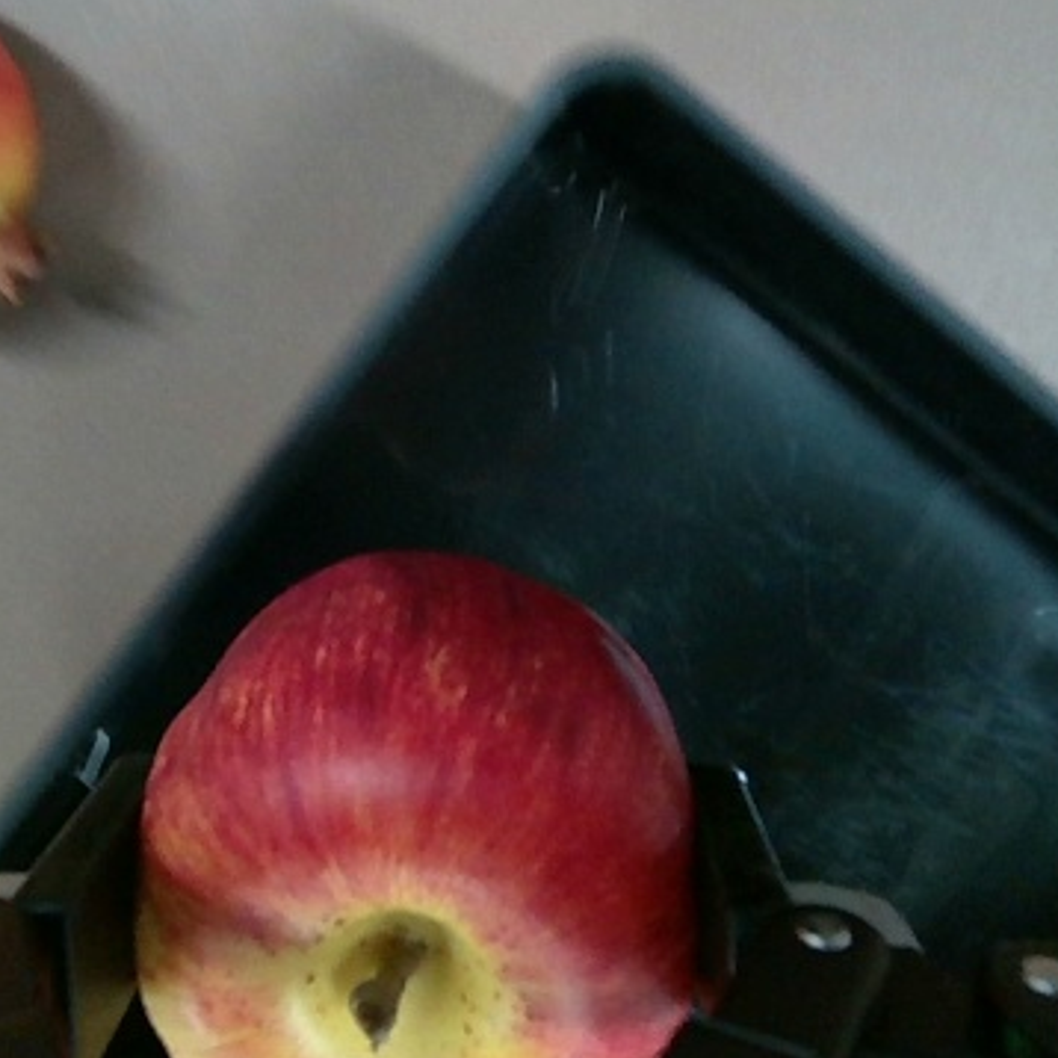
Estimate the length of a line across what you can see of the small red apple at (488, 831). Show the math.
Real size: about 6.3 cm
Edge pixels: (143, 831), (693, 831)
Size in pixels = 693 - 143 = 550 px
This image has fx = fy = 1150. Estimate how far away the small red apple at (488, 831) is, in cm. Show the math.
Depth = focal length * real size / size in pixels = 1150 * 6.3 / 550 = 13.2 cm
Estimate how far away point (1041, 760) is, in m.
0.319
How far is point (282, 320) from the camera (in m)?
0.290
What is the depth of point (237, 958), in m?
0.125
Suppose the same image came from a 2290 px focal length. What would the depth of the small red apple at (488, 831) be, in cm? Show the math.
Depth = focal length * real size / size in pixels = 2290 * 6.3 / 550 = 26.2 cm
